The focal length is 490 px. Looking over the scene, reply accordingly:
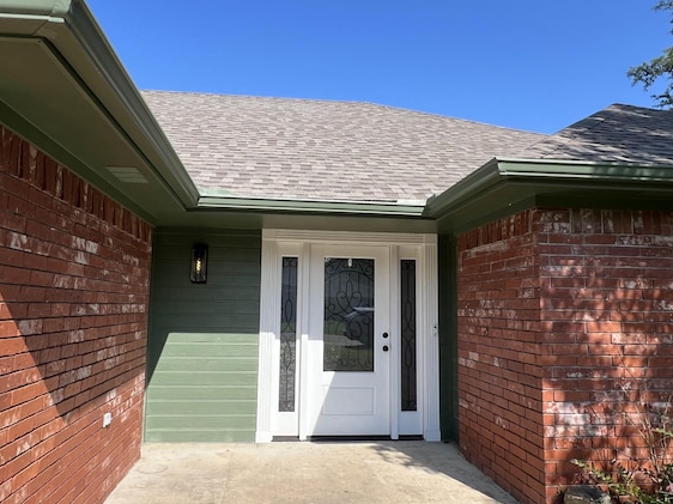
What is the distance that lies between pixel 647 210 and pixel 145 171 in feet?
11.8

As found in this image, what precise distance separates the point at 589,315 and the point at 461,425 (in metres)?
1.96

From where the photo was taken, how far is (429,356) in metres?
5.59

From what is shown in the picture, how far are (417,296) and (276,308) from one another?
1.63 meters

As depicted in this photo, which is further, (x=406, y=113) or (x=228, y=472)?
(x=406, y=113)

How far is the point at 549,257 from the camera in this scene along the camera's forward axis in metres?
3.57

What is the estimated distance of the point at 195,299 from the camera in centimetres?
535

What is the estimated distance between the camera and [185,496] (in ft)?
12.4

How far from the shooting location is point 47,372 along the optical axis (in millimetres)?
2676

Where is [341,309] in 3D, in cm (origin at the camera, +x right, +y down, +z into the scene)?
(6, 65, 558)

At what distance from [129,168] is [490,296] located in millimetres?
3090

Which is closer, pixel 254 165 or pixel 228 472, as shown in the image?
pixel 228 472

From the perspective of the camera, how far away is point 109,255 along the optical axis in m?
3.73

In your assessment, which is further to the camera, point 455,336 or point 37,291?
point 455,336

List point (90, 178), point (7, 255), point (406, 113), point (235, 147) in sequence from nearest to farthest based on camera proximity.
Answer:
point (7, 255) < point (90, 178) < point (235, 147) < point (406, 113)

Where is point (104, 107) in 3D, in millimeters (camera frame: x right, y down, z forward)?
(-1016, -636, 2110)

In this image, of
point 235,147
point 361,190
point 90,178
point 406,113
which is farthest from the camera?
point 406,113

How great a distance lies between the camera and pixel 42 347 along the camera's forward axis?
2.61 meters

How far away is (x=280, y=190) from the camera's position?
470 cm

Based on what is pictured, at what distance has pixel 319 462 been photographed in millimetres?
4589

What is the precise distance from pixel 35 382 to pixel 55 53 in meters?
1.73

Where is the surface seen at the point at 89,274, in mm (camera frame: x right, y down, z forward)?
(-1686, 154, 3289)

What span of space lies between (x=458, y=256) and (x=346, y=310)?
4.54 ft
